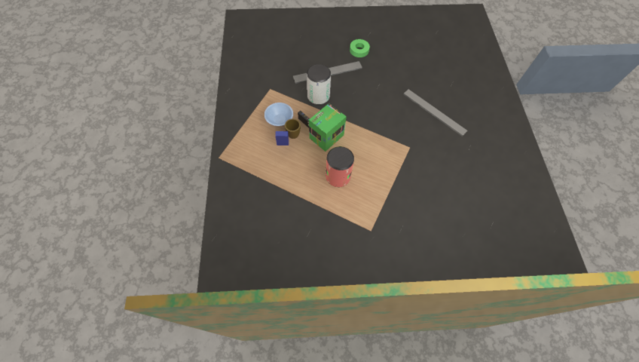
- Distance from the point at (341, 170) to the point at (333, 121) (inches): 6
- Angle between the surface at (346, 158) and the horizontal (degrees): 0
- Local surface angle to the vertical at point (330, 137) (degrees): 0
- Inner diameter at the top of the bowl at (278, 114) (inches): 3
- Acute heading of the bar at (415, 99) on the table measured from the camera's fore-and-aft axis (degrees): 46
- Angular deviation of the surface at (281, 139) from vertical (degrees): 1
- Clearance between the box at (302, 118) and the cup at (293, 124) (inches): 1
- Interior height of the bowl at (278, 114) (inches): 1
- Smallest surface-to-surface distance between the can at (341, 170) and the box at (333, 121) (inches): 2
